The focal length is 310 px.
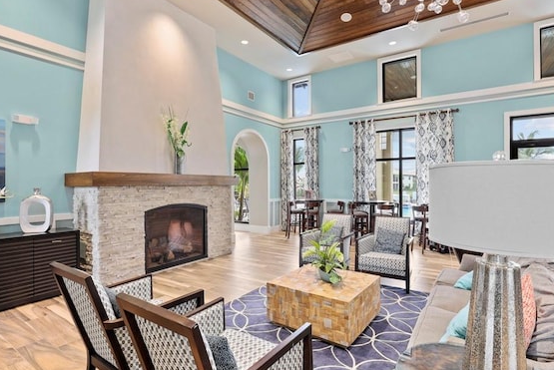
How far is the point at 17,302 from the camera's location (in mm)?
3523

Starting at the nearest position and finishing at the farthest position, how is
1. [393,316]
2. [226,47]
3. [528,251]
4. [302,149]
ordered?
1. [528,251]
2. [393,316]
3. [226,47]
4. [302,149]

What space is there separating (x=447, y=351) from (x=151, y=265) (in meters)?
4.43

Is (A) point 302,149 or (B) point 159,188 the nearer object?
(B) point 159,188

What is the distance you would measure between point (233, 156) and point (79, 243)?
12.5ft

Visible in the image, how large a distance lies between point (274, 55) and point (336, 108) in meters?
2.23

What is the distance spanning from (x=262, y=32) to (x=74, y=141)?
4093 millimetres

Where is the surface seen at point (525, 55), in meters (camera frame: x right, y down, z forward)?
(4.94, -2.58, 6.16)

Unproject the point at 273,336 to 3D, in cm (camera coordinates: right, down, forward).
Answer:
(-4, 142, 285)

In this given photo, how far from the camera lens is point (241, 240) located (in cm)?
751

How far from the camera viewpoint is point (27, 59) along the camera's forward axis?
4.03m

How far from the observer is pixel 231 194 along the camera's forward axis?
6311 millimetres

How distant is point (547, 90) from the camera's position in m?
5.97

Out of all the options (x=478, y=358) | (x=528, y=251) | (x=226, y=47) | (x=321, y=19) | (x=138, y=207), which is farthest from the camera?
(x=226, y=47)

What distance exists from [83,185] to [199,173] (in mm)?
1902

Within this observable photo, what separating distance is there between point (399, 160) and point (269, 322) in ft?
19.4

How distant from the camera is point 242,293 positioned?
3945mm

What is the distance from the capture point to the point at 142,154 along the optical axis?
4694mm

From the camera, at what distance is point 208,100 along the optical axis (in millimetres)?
5829

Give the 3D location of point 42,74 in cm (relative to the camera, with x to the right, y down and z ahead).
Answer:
(-320, -151, 416)

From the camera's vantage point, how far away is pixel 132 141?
15.0 ft

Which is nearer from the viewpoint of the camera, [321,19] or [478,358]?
[478,358]

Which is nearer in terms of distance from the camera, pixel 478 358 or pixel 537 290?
pixel 478 358
